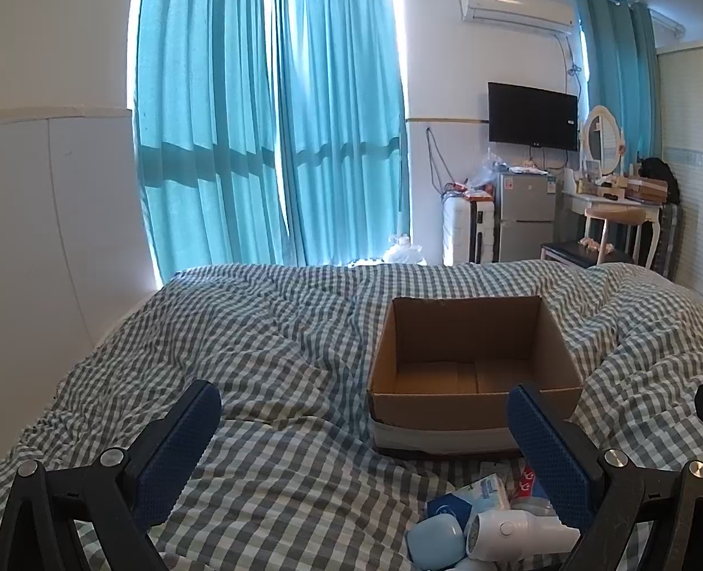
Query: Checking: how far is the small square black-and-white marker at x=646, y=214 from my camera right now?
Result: no small square black-and-white marker in view
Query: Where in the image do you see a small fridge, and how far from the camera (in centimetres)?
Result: x=526, y=215, 199.8 centimetres
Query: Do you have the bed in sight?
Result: yes
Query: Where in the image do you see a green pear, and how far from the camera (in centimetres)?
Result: can't see any green pear
